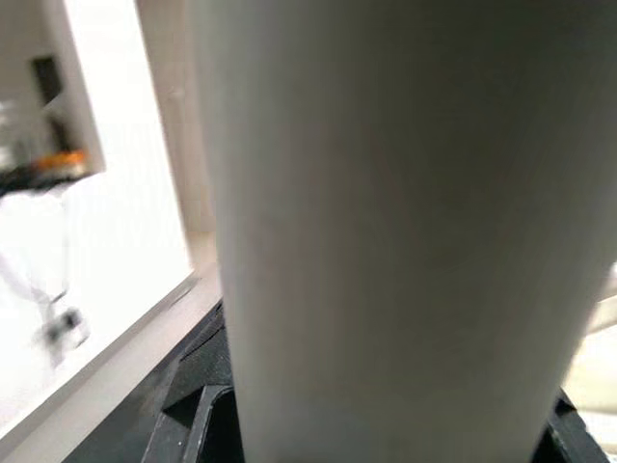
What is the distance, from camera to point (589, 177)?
0.143 ft

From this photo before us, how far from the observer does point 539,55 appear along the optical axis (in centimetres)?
4.0

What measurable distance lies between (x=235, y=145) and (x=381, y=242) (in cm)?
2.1

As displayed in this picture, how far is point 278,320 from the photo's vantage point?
5.4cm

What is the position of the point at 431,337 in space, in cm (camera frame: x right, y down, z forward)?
(1.6, 1.4, 5.0)

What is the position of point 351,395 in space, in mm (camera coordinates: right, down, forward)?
(6, 24, 55)

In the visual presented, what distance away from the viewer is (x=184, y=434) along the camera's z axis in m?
0.061

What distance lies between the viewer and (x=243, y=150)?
47 mm

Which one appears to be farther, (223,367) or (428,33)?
(223,367)

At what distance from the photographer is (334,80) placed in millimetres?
42

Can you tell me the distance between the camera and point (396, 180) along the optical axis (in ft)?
0.143

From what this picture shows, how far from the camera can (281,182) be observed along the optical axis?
0.151 ft

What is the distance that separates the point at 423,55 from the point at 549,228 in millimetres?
24

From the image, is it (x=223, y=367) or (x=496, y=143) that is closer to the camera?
(x=496, y=143)

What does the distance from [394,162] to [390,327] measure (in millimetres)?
21

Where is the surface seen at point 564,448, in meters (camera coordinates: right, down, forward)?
(0.040, 0.034, 0.061)

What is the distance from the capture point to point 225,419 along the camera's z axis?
0.063 m

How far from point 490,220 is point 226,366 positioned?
4.9 centimetres

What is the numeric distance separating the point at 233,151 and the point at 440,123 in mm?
24
